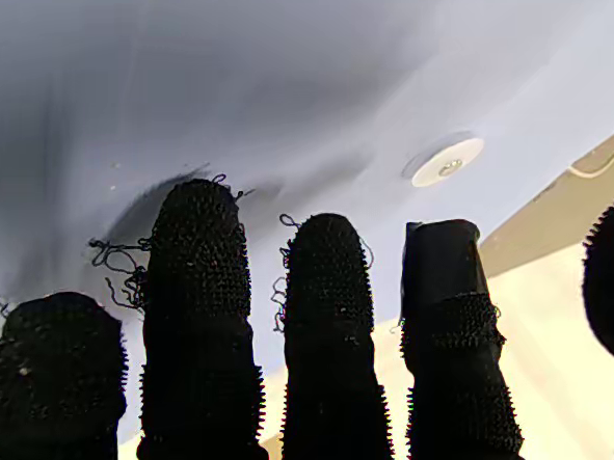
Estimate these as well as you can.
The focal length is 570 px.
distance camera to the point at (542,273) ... 70.5 cm
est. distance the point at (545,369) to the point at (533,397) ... 4.5 cm
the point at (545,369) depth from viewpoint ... 61.0 cm
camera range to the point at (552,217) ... 40.6 cm
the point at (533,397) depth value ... 58.1 cm
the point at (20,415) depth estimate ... 9.1 cm
